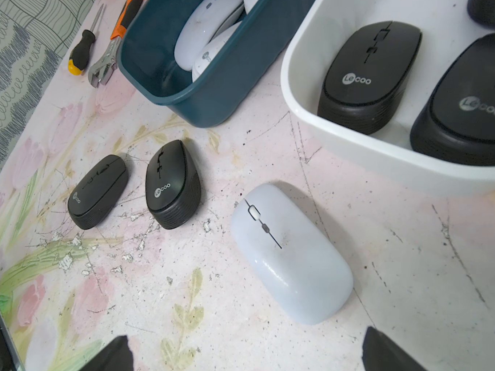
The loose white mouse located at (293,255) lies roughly 8.9 cm from the fingertips.
